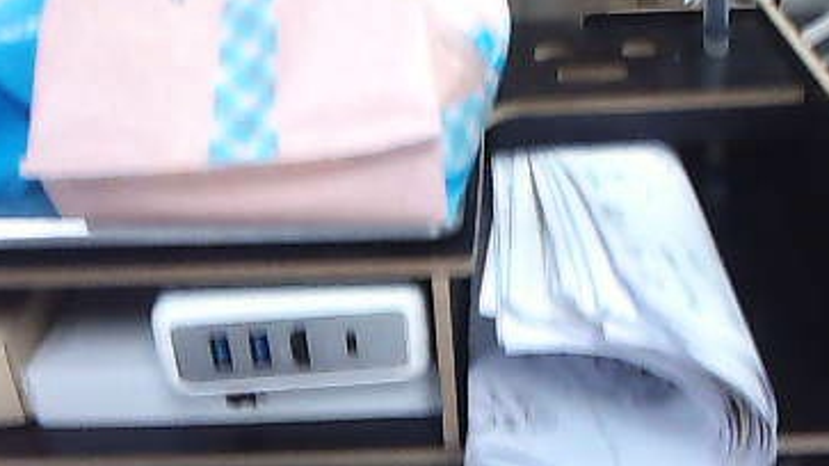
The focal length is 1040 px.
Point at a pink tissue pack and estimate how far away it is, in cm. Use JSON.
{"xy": [277, 55], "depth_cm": 26.8}
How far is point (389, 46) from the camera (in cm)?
26.9
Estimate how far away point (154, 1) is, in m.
0.276
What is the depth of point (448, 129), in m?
0.270
